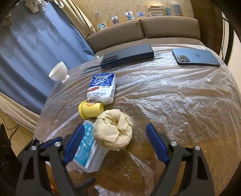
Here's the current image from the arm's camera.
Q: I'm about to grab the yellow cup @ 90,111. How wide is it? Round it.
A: 1 inch
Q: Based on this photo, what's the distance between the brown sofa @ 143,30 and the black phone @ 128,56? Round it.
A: 50 inches
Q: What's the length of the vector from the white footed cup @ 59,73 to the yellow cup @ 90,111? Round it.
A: 10 inches
